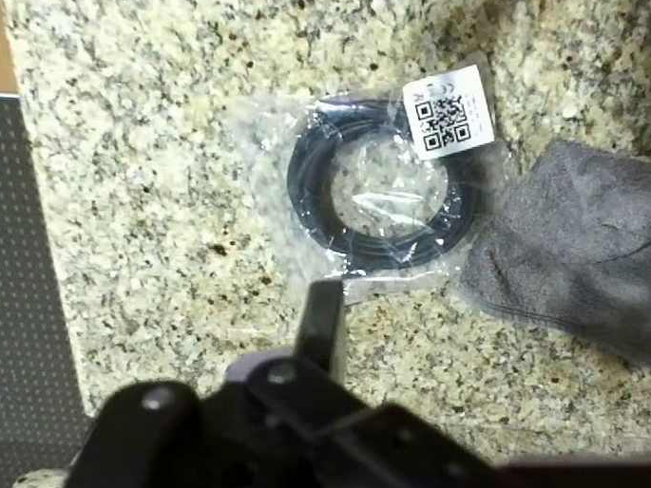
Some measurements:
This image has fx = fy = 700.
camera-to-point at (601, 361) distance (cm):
53.7
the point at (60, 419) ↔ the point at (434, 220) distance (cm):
164.8
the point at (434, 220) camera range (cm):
47.4
